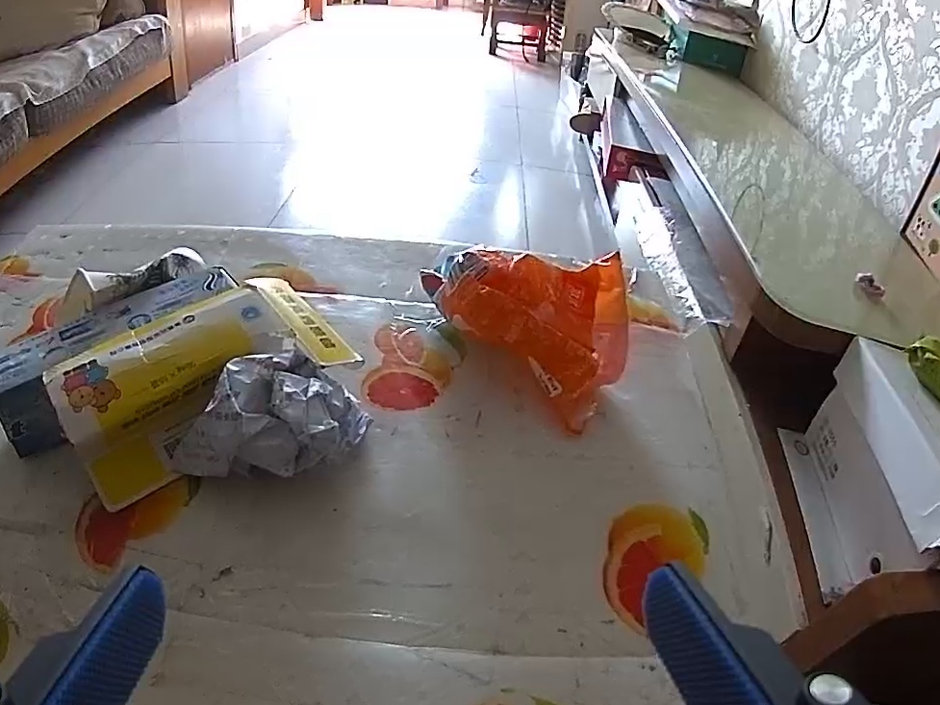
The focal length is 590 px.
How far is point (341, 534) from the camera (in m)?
0.251
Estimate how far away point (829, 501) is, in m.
0.470
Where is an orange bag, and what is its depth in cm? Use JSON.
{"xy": [562, 319], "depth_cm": 30.3}
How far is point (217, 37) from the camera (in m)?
2.187
